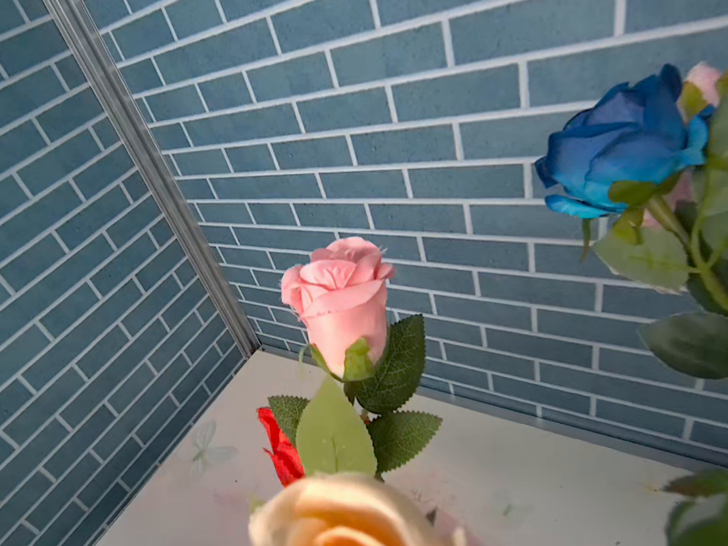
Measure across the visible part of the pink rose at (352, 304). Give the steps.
Physical span ≈ 5.3 cm
Edge pixels: (316, 251), (383, 350)
Span in pixels = √((383 - 316)² + (350 - 251)²) = 120 px
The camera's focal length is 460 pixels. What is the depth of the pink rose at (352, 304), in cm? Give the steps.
Distance from the camera = focal length · physical span / span in pixels = 460 · 5.3 / 120 = 20.3 cm
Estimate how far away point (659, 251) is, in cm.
21.1
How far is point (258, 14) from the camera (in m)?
0.483
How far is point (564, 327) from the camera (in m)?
0.516
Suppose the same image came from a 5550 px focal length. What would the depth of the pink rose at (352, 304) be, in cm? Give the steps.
Distance from the camera = focal length · physical span / span in pixels = 5550 · 5.3 / 120 = 245.1 cm
